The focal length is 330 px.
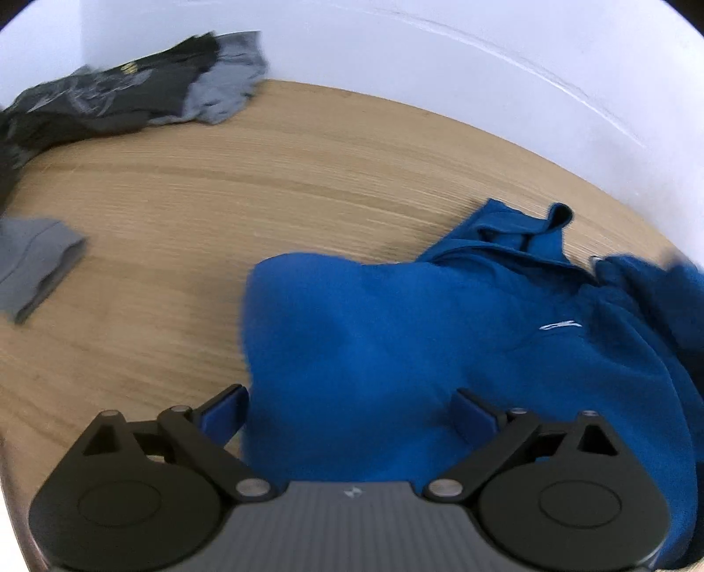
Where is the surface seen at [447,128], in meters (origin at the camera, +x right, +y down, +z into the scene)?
(0.157, -0.288, 0.459)

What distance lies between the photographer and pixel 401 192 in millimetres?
318

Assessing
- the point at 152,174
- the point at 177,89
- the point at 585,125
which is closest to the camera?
the point at 152,174

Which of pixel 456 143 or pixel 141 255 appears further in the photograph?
pixel 456 143

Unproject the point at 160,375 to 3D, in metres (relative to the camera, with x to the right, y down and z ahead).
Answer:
(-0.113, 0.041, 0.170)

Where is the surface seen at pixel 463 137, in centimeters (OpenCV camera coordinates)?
(18.0, -26.8, 45.0)

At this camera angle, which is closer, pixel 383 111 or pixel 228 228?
pixel 228 228

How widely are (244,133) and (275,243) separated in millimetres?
192

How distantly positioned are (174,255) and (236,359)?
0.10m

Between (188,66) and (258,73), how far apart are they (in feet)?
0.38

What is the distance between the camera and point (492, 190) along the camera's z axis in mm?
369

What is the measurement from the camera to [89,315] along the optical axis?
17.7 centimetres

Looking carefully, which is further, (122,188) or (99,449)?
(122,188)

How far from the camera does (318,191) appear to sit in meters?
0.29

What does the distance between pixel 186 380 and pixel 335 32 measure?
0.53 m

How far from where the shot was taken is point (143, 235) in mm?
225

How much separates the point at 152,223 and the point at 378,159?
250mm

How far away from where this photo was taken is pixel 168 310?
195 mm

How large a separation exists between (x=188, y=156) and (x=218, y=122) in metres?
0.09

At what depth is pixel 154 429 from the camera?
0.265 ft

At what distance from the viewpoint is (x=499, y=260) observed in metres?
0.23

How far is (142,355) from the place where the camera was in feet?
0.57

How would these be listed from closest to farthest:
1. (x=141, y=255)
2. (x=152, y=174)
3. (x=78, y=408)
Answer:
(x=78, y=408), (x=141, y=255), (x=152, y=174)
